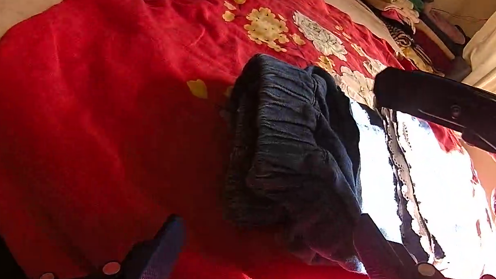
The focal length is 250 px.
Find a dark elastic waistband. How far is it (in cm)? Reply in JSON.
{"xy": [288, 147], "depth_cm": 12.2}
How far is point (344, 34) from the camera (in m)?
0.493
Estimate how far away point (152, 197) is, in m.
0.120
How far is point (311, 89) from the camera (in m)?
0.147
